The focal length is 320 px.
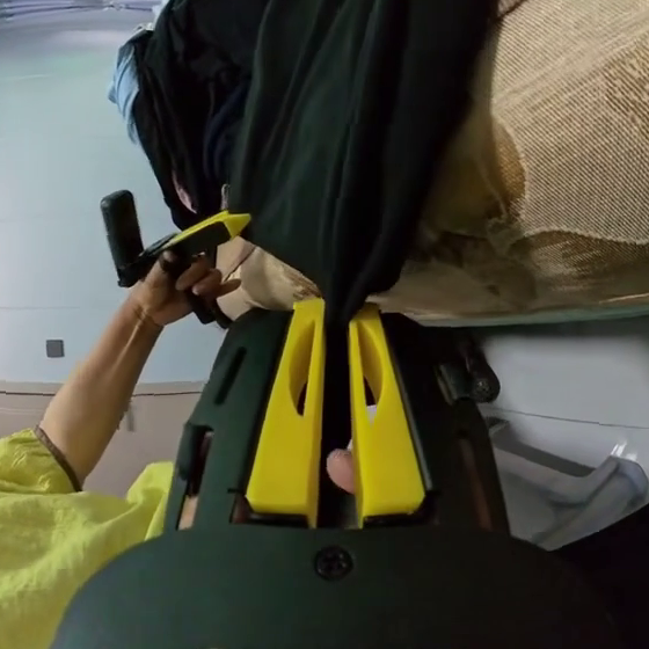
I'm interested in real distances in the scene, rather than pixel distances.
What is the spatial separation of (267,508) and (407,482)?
0.099 feet

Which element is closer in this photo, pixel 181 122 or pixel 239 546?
pixel 239 546

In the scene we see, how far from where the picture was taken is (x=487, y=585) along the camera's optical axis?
0.129 ft

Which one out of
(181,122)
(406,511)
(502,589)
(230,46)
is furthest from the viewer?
(181,122)

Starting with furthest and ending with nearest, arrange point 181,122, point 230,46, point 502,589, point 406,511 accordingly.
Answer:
1. point 181,122
2. point 230,46
3. point 406,511
4. point 502,589

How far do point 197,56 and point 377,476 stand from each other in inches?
29.45

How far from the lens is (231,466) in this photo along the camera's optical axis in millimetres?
66

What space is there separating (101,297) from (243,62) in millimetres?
1706

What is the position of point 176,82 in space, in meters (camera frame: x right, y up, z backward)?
(-0.315, 0.499, -0.521)

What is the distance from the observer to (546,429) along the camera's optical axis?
51.6 centimetres

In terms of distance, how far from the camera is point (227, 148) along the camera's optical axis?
60.1 centimetres

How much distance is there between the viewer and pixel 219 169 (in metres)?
0.669

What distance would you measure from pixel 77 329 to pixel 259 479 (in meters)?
2.107

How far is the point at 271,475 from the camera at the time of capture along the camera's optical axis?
65mm

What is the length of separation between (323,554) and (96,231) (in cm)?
217.9

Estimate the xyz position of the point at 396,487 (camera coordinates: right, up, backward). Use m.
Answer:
(0.015, -0.035, -0.063)

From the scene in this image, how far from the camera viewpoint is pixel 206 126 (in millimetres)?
601

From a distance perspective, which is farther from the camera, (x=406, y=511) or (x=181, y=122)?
(x=181, y=122)

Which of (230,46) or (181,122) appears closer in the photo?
(230,46)

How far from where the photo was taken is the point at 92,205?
1.603 m

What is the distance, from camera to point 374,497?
0.061 metres

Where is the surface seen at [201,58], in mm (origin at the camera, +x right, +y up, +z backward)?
(-252, 521, -482)

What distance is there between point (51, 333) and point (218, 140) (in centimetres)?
172.3
